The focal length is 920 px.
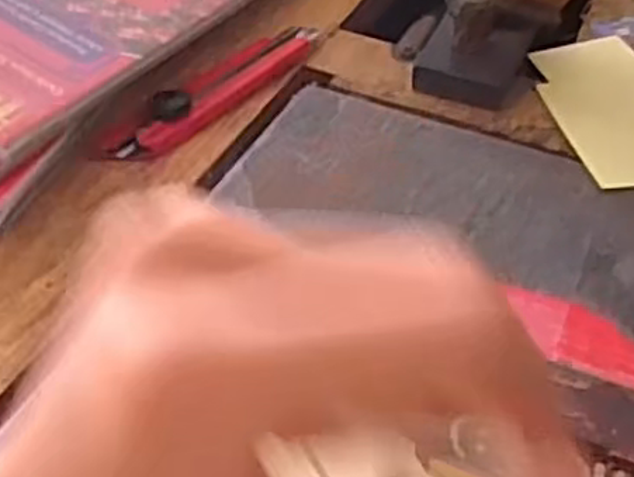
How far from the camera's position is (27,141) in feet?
1.228

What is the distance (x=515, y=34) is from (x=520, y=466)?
0.407 meters

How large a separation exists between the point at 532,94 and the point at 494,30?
41mm

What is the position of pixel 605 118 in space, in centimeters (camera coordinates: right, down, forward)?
(15.0, -6.2, 47.1)

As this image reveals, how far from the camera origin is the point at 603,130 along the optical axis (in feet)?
1.521

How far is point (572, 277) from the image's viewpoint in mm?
387

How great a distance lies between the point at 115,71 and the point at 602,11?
12.18 inches

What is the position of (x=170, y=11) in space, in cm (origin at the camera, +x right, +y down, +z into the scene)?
(-7.5, -11.6, 46.5)

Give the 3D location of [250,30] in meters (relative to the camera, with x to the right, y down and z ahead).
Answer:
(-0.037, -0.117, 0.510)

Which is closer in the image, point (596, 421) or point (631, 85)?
point (596, 421)

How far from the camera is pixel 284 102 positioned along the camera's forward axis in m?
0.478

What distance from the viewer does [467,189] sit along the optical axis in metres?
0.430

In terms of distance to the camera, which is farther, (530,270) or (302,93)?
(302,93)

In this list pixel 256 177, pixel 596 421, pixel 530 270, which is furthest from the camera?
pixel 256 177

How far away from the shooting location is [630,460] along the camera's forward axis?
0.801 feet

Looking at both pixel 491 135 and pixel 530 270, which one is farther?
pixel 491 135

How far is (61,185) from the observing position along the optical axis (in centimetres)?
43.2

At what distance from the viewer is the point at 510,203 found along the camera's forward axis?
42.2cm

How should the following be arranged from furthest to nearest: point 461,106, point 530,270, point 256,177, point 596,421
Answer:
point 461,106
point 256,177
point 530,270
point 596,421

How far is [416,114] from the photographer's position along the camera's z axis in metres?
0.473

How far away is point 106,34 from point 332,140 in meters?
0.121

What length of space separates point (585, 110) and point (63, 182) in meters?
0.267

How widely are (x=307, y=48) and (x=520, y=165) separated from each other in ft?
0.473
